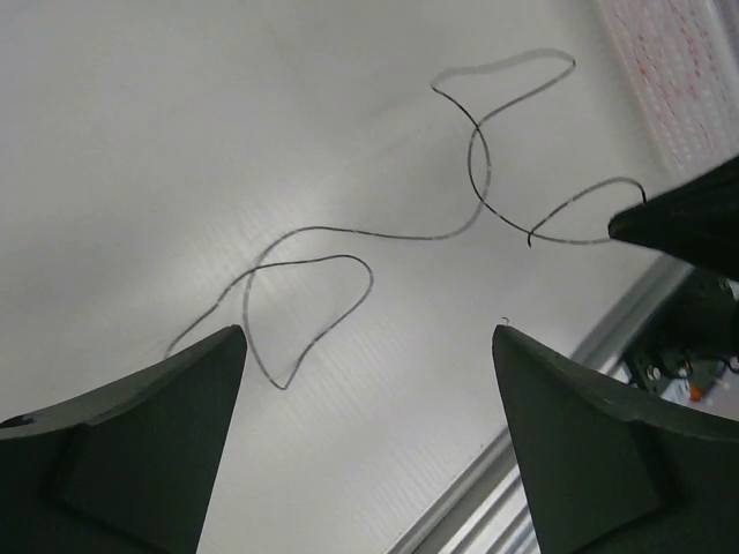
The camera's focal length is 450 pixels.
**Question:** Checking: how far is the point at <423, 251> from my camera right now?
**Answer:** Roughly 0.38 metres from the viewpoint.

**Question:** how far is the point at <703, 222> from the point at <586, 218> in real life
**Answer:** Roughly 0.24 metres.

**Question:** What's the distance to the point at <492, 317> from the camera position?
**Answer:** 0.41 metres or so.

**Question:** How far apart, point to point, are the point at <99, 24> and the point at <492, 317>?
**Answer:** Somewhere around 0.36 metres.

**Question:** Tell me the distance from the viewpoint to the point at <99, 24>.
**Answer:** Estimated at 0.28 metres.

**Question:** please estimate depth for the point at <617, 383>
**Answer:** The camera is 0.10 metres from the point at <617, 383>.

